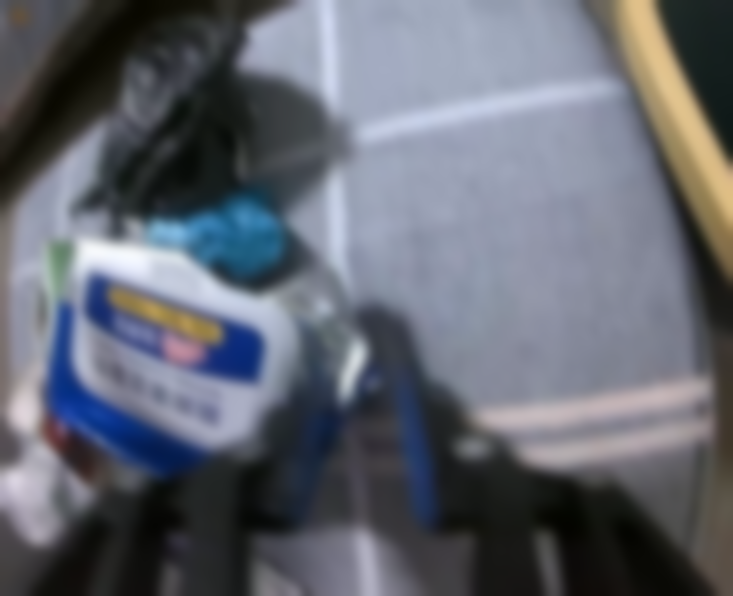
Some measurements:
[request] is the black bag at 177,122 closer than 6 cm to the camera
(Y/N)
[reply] N.
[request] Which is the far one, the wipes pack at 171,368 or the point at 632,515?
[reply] The wipes pack at 171,368.
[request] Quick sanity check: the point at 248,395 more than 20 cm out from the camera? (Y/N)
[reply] N.
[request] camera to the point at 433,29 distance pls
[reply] 14.4 cm.
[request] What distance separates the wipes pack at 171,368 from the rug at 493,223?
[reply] 12.5 cm.
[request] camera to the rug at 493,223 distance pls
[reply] 13.1 cm.
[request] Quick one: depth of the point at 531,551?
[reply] 5.0 cm.
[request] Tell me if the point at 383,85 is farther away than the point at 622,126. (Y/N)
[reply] Y.
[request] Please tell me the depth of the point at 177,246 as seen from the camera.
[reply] 13.3 cm.
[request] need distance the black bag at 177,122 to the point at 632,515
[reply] 18.5 cm.
